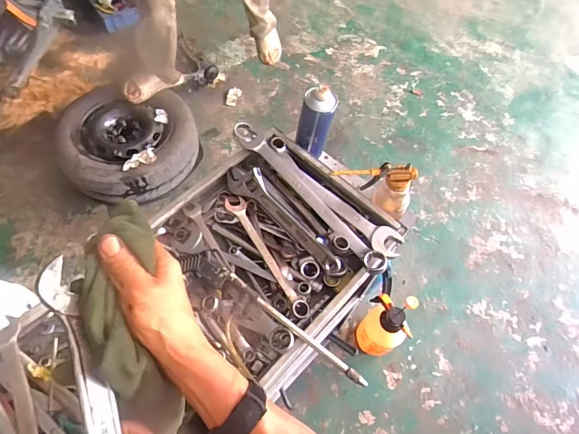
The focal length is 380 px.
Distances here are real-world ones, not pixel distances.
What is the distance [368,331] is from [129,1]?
1882 mm

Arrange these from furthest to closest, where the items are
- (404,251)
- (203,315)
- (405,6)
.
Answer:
(405,6) → (404,251) → (203,315)

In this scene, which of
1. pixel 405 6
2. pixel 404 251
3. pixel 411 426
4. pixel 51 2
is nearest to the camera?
pixel 411 426

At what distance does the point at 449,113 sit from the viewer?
1.749 metres

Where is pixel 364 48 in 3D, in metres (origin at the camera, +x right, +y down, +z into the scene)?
(0.389, -0.873, 1.967)

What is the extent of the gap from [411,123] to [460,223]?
1.644 feet

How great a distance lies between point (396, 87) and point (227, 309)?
1597 millimetres

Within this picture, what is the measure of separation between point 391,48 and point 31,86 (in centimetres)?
169.0

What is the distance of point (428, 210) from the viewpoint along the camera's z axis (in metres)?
1.521

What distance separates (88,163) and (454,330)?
1450 mm

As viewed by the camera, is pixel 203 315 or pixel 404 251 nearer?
pixel 203 315

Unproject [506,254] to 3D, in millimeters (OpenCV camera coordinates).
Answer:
(819, 144, 1441)

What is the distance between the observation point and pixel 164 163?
1.405 metres

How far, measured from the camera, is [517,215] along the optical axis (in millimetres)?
1502

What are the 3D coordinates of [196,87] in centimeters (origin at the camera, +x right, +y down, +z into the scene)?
(-44.2, -61.9, 181.5)

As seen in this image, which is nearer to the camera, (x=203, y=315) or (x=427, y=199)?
(x=203, y=315)

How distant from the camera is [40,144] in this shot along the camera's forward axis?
1572 millimetres

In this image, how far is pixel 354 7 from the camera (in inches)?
75.58

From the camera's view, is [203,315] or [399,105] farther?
[399,105]

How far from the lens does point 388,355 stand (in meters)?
1.273

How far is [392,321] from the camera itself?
1105 mm

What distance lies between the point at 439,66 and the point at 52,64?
1.820m

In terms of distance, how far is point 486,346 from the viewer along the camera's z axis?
51.52 inches
